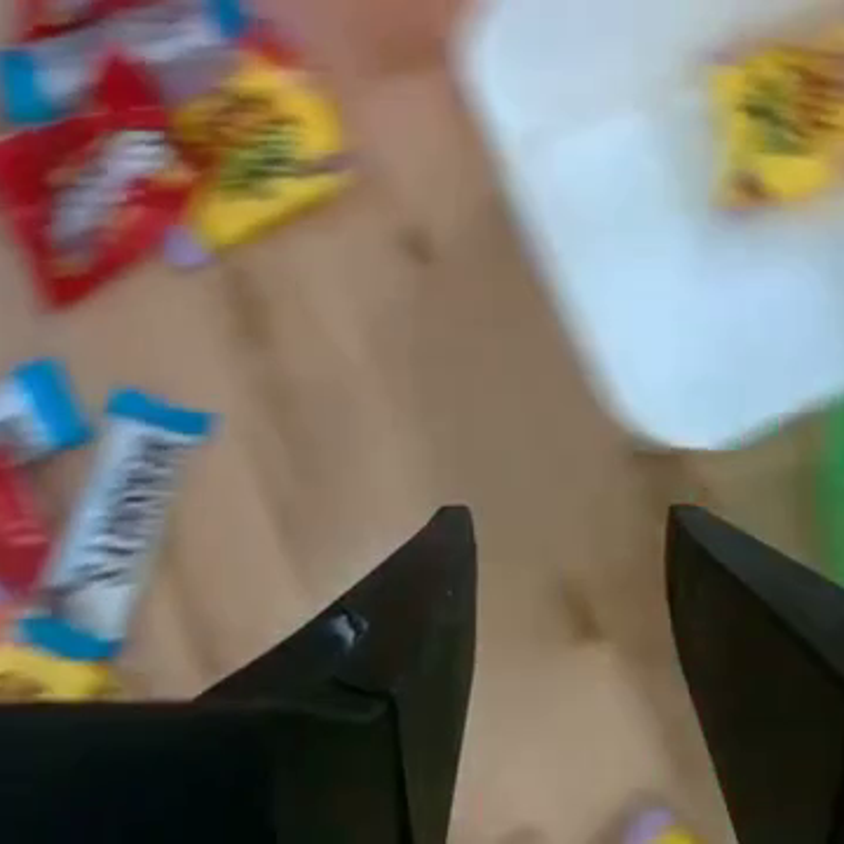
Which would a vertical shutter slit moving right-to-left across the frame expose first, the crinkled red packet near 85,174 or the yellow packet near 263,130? the yellow packet
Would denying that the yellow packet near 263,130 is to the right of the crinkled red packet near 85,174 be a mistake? yes
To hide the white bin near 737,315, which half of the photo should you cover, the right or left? right
